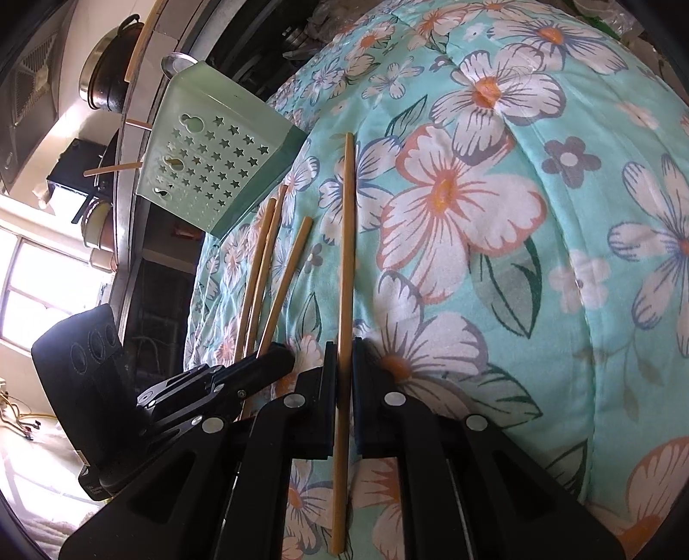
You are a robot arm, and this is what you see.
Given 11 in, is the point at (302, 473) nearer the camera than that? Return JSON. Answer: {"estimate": true}
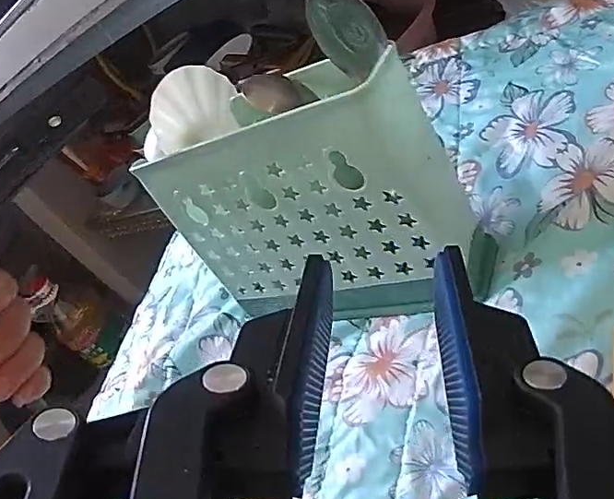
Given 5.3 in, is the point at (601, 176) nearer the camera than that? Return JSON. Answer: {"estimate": false}
